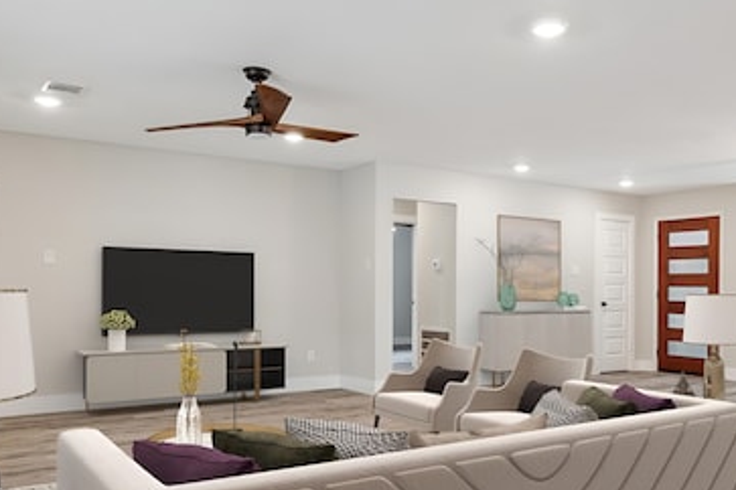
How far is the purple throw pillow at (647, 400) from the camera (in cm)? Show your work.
Opposite edges: (615, 388), (674, 407)
Physical size ~ 24.8 cm
Size in the image = sqrt((674 - 615)**2 + (407 - 388)**2) = 62 px
Focal length ~ 700 px
Depth = focal length * physical size / size in the image = 700 * 24.8 / 62 = 280.0 cm
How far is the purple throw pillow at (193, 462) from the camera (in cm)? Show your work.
Opposite edges: (132, 456), (256, 469)
Physical size ~ 31.6 cm
Size in the image = sqrt((256 - 132)**2 + (469 - 456)**2) = 125 px
Depth = focal length * physical size / size in the image = 700 * 31.6 / 125 = 177.0 cm
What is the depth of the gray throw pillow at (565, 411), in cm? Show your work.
Opposite edges: (542, 395), (594, 421)
Physical size ~ 21.0 cm
Size in the image = sqrt((594 - 542)**2 + (421 - 395)**2) = 58 px
Depth = focal length * physical size / size in the image = 700 * 21.0 / 58 = 253.4 cm
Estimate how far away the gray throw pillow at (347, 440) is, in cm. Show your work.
Opposite edges: (285, 433), (411, 443)
Physical size ~ 36.9 cm
Size in the image = sqrt((411 - 285)**2 + (443 - 433)**2) = 126 px
Depth = focal length * physical size / size in the image = 700 * 36.9 / 126 = 205.0 cm
